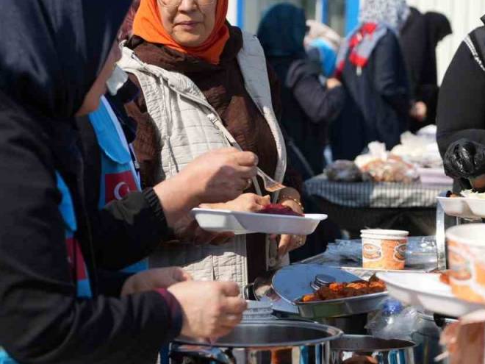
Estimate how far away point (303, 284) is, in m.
2.52
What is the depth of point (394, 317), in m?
2.42
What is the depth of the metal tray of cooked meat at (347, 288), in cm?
234.0
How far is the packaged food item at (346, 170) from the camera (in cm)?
498.4
